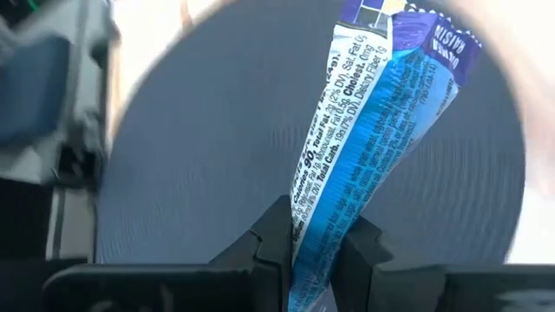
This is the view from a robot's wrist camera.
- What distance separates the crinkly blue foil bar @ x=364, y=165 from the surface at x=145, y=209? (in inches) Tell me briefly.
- Roughly 10.4 in in a straight line.
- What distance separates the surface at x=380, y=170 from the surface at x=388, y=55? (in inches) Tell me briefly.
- Roughly 1.1 in in a straight line.
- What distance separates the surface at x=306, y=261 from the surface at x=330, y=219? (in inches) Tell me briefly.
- Roughly 0.6 in in a straight line.
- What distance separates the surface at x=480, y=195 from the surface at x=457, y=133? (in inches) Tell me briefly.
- Roughly 1.7 in in a straight line.
